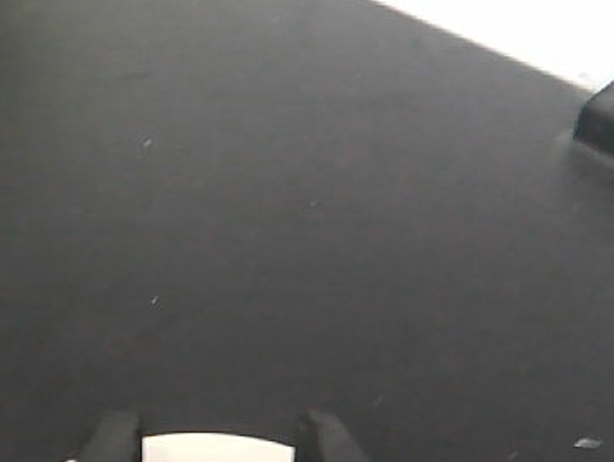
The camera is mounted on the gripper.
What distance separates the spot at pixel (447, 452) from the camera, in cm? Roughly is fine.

30 cm

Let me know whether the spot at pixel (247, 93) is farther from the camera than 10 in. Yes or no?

Yes

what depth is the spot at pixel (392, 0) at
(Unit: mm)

826 mm

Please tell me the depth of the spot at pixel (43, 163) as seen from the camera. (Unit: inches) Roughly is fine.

18 in

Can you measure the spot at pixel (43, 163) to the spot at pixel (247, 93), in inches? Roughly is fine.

7 in

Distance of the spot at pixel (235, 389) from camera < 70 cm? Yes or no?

Yes

